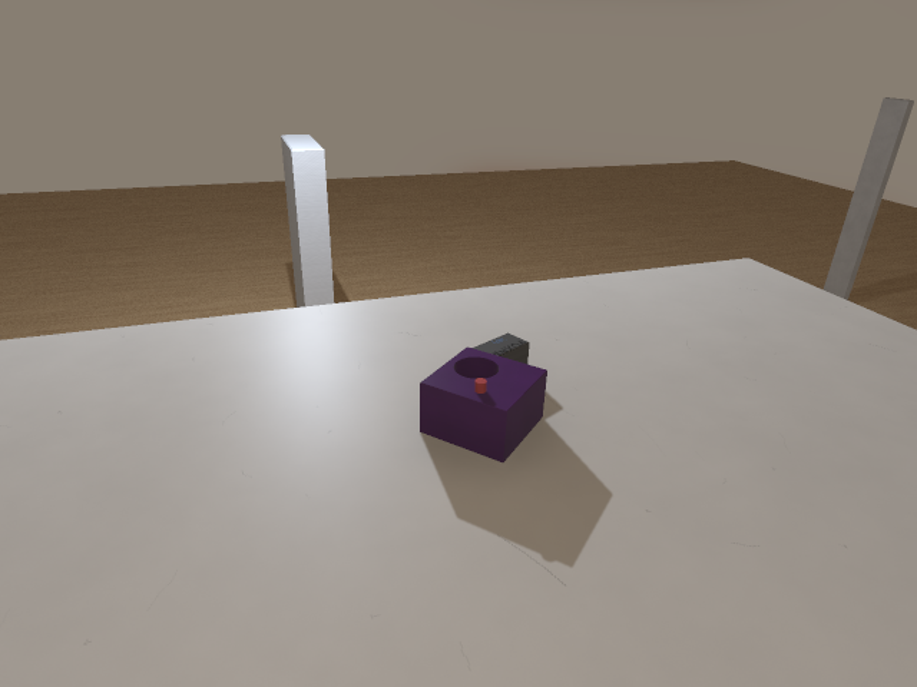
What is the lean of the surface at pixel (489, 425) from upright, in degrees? Around 0 deg.
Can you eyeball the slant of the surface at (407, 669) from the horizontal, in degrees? Around 0 deg.
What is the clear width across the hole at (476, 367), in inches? Around 1.2 inches.
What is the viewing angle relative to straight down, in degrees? Around 63 deg.
